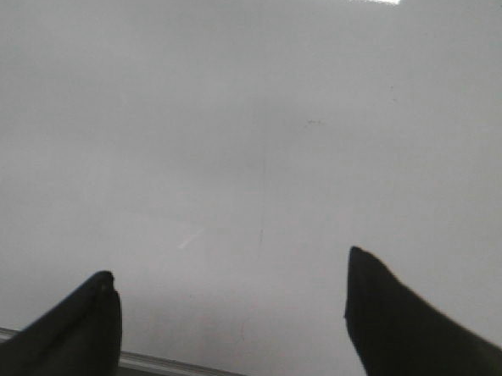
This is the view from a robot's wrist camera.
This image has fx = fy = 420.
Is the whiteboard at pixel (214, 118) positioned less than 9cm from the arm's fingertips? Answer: nope
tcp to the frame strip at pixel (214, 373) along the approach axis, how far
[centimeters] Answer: Close to 20cm.
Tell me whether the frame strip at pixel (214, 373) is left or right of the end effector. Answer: That's left.
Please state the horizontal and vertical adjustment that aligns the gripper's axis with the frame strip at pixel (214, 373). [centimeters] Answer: Move the gripper 2cm to the left and 22cm down.
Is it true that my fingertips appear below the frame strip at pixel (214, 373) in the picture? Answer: Nope.
